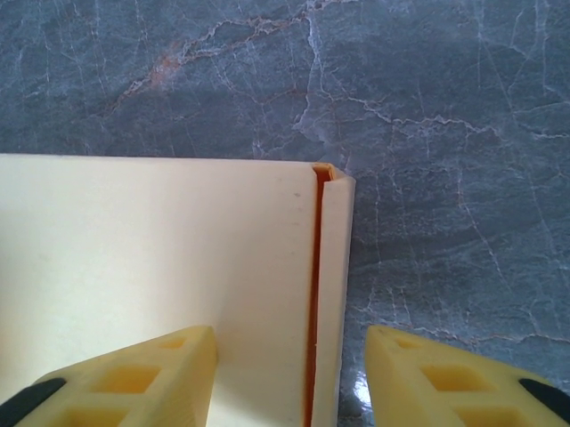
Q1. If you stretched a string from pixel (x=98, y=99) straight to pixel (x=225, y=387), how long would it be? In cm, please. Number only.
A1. 13.1

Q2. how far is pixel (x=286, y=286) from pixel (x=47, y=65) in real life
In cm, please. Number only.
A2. 15.7

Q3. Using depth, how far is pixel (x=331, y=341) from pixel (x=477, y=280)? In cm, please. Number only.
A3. 5.7

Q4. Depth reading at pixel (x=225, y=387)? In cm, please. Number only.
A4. 9.6

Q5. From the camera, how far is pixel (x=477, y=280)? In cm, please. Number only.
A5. 11.3

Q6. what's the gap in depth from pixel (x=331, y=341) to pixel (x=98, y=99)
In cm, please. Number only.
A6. 6.3

